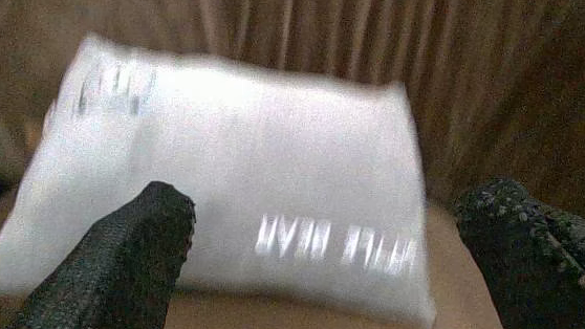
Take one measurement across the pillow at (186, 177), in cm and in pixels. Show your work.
Actual span ~ 37.5 cm
Opposite edges: (31, 164), (424, 197)
Span in the image = sqrt((424 - 31)**2 + (197 - 164)**2) = 394 px
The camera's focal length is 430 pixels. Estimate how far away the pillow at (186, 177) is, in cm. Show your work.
Distance from the camera = focal length * actual span / span in the image = 430 * 37.5 / 394 = 40.9 cm
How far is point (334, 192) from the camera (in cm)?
38.8
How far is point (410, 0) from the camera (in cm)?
50.8
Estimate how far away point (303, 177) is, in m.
0.39
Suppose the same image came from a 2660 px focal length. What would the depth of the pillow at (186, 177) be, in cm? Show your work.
Distance from the camera = focal length * actual span / span in the image = 2660 * 37.5 / 394 = 253.2 cm
